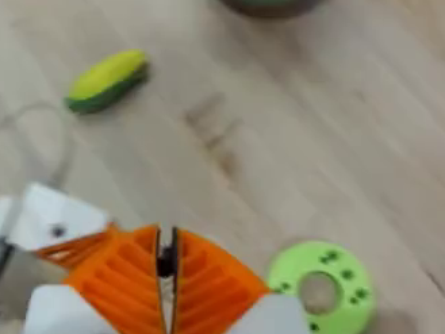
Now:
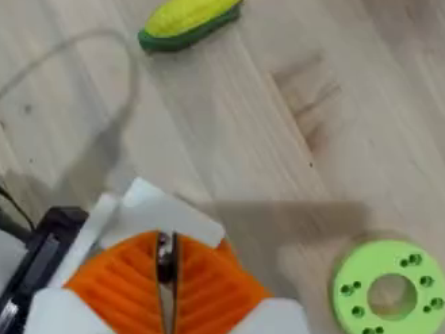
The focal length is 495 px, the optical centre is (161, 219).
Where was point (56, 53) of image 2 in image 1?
[1, 127]
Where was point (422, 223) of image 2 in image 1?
[335, 223]
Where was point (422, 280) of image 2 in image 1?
[344, 274]
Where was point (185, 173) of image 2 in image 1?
[120, 210]
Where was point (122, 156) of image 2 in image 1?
hidden
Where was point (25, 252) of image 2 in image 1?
out of view
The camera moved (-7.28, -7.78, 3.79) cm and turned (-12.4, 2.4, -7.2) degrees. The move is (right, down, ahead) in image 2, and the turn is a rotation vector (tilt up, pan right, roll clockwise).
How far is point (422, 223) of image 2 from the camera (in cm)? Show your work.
In image 1: (335, 223)
Lens distortion: small
With the camera's turn undone = (335, 223) rotated by (12.4, -2.4, 7.2) degrees = (320, 136)
Parallax in x = 320 − 422 = -102 px
Pixels from centre = 320 − 161 = 159 px
Depth = (focal length × move right − pixels from centre × move ahead) / parallax = (495 × (-7.28) − 159 × 3.79) / (-102) = (-3603.6 − 602.61) / (-102) = -4206.21 / (-102) = 41.2 cm
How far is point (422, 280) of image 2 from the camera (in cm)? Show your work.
In image 1: (344, 274)
Lens distortion: small
With the camera's turn undone = (344, 274) rotated by (12.4, -2.4, 7.2) degrees = (318, 188)
Parallax in x = 318 − 422 = -104 px
Pixels from centre = 318 − 161 = 157 px
Depth = (focal length × move right − pixels from centre × move ahead) / parallax = (495 × (-7.28) − 157 × 3.79) / (-104) = (-3603.6 − 595.03) / (-104) = -4198.63 / (-104) = 40.4 cm
